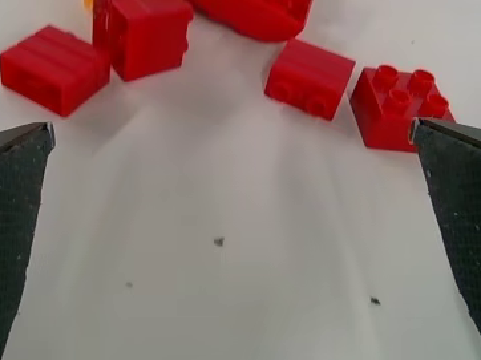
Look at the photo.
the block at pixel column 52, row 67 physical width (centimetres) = 3.5
